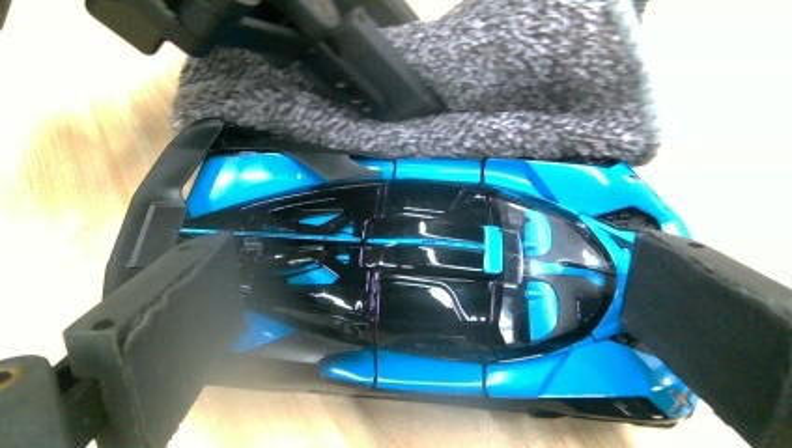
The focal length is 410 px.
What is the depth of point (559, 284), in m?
0.098
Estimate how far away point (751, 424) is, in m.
0.059
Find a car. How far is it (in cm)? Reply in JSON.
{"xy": [436, 267], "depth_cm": 9.0}
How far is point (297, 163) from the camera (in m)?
0.111
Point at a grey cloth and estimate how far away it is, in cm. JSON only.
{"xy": [529, 64], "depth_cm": 10.5}
